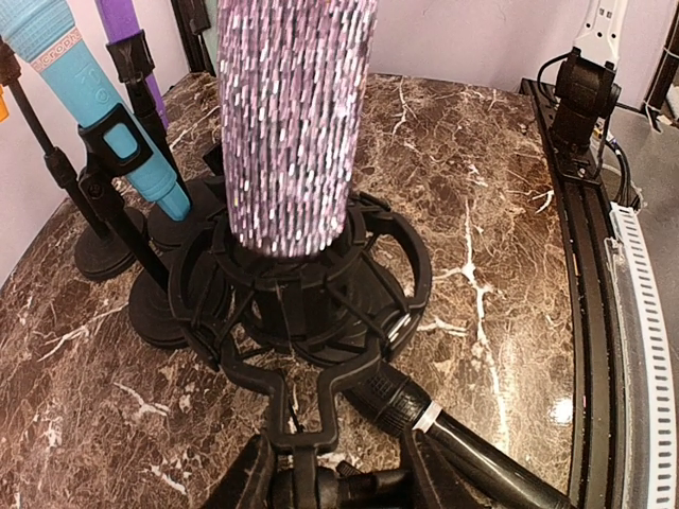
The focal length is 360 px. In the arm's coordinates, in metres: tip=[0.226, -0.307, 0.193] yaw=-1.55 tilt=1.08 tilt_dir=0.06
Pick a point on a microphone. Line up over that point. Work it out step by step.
Microphone: at (53, 47)
Spot straight below the gripper: (339, 448)
Error right in the image: about -0.154 m
Error up in the image: about 0.166 m
Image right, in the arm's axes = (cos(yaw), sin(yaw)) = (cos(-1.55), sin(-1.55)) = (0.021, -1.000)
Image up, in the arm's axes = (-sin(yaw), cos(yaw)) = (1.000, 0.021)
Move = error right * image right + error up * image up = -0.154 * (0.021, -1.000) + 0.166 * (1.000, 0.021) = (0.163, 0.157) m
New position = tip + move = (0.226, -0.307) + (0.163, 0.157) = (0.389, -0.150) m
Distance to move = sqrt(0.163^2 + 0.157^2) = 0.226 m
Lined up before moving (within 0.02 m)? 0.226 >= 0.02, so no
